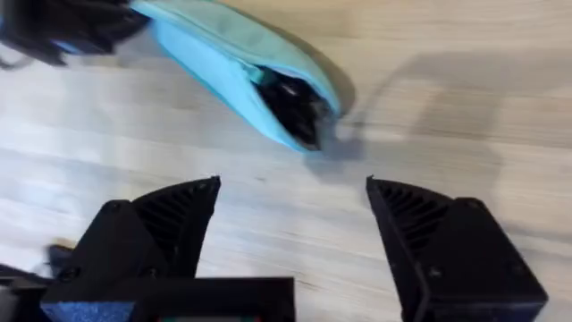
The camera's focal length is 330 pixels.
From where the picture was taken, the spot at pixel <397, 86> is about 13.1 in away.
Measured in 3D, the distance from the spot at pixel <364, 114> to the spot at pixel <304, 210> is 5.2 in.
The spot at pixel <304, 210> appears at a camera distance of 15.3 in.
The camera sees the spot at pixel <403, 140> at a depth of 13.4 in.
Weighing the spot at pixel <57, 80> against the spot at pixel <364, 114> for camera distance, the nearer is the spot at pixel <364, 114>.
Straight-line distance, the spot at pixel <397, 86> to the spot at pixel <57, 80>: 18.2 in.
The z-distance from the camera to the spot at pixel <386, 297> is 14.8 in.
